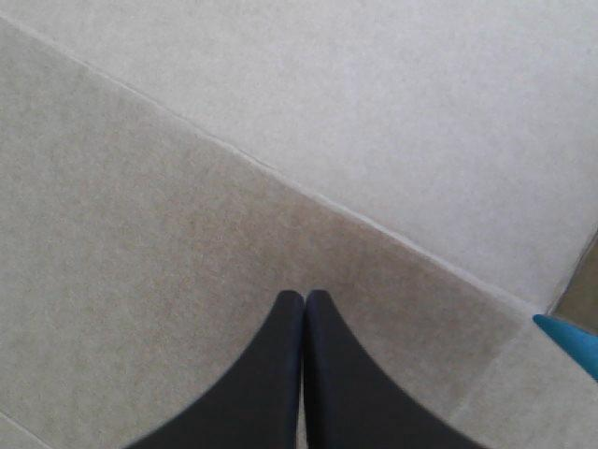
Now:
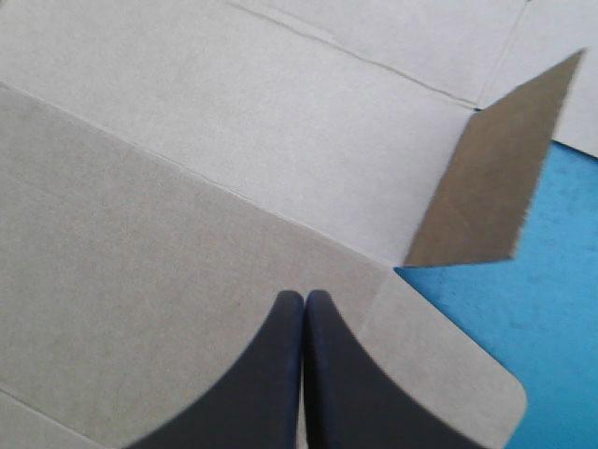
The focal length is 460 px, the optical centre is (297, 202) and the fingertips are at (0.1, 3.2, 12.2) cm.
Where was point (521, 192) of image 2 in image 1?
out of view
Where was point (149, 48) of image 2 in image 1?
out of view
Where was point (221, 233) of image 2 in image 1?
[227, 221]
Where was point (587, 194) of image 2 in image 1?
out of view
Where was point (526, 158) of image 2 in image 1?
out of view
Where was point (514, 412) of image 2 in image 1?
out of view
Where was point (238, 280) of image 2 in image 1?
[254, 296]
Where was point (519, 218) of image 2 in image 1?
out of view
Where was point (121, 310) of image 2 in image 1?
[91, 313]
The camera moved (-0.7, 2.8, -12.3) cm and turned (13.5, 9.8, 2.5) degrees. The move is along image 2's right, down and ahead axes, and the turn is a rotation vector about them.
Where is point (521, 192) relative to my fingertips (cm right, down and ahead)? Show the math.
Match in image 1: out of view, so can't triangulate
Depth by eye ≈ 16.9 cm
Right of the camera = (x - centre x) × depth / focal length = (521 - 297) × 16.9 / 460 = 8.2 cm
Down from the camera = (y - centre y) × depth / focal length = (192 - 202) × 16.9 / 460 = -0.4 cm
Offset = (right, down, depth) - fingertips = (8.2, -0.4, 16.9) - (0.1, 3.2, 12.2) = (8.1, -3.6, 4.7) cm
If I closed now, would that point be between the fingertips? no
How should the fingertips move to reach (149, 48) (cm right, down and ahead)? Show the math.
Match in image 1: out of view, so can't triangulate
Depth by eye ≈ 28.1 cm
Right of the camera = (x - centre x) × depth / focal length = (149 - 297) × 28.1 / 460 = -9.0 cm
Down from the camera = (y - centre y) × depth / focal length = (48 - 202) × 28.1 / 460 = -9.4 cm
Offset = (right, down, depth) - fingertips = (-9.0, -9.4, 28.1) - (0.1, 3.2, 12.2) = (-9.1, -12.6, 15.9) cm
If I closed now, would that point be between the fingertips? no
